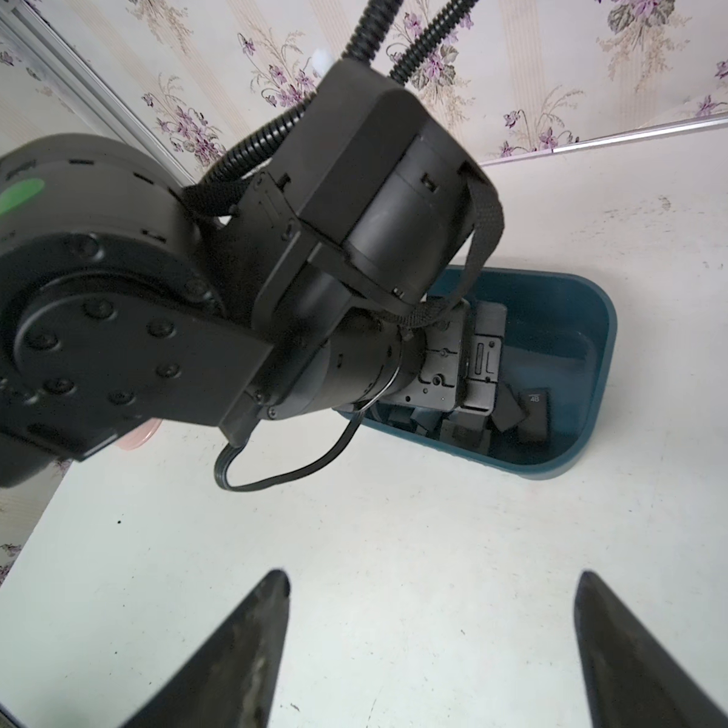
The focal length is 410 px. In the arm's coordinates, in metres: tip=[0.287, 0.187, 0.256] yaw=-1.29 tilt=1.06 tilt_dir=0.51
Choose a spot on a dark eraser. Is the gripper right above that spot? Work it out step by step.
Dark eraser: at (534, 398)
Where the gripper would land: (555, 621)
Gap right in the image ≈ 0.008 m (measured in the arm's xy plane; from this camera angle, the point appears left of the landing spot)
Gap up in the image ≈ 0.159 m
Image right, in the arm's axes = (cos(yaw), sin(yaw)) = (cos(-1.29), sin(-1.29)) = (0.277, -0.961)
Image up, in the arm's axes = (-sin(yaw), cos(yaw)) = (0.961, 0.277)
Move = gap right × image right + gap up × image up = 0.008 × (0.277, -0.961) + 0.159 × (0.961, 0.277) = (0.155, 0.036) m
Goal = tip + move = (0.287, 0.187) + (0.155, 0.036) = (0.442, 0.223) m
Distance to move = √(0.155² + 0.036²) = 0.159 m
Lined up (within 0.02 m)? 0.159 ≥ 0.02, so no
